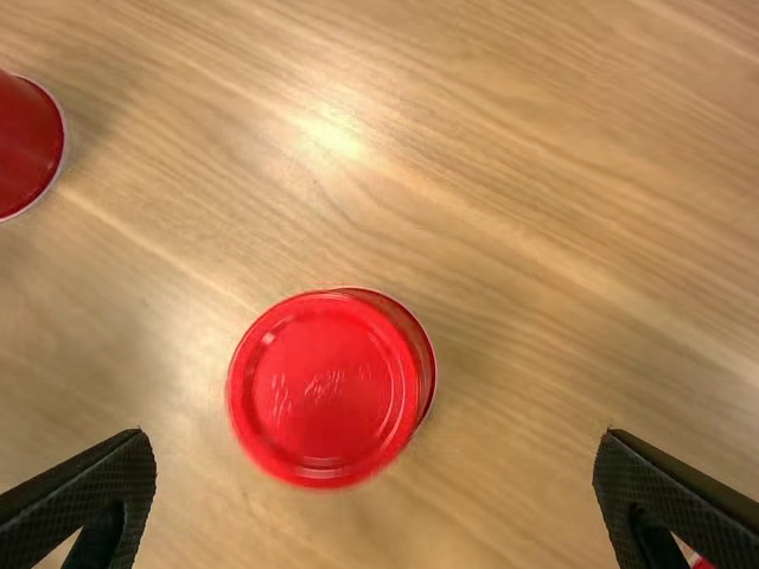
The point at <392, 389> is 11.4 centimeters above the table.
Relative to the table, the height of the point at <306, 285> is 0.0 centimeters.
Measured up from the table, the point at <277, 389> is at 11.1 centimeters.
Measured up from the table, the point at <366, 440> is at 11.4 centimeters.
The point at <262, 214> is 0.0 centimeters above the table.
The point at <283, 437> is 11.2 centimeters above the table.
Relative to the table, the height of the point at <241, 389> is 11.2 centimeters.
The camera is 26.0 centimeters above the table.
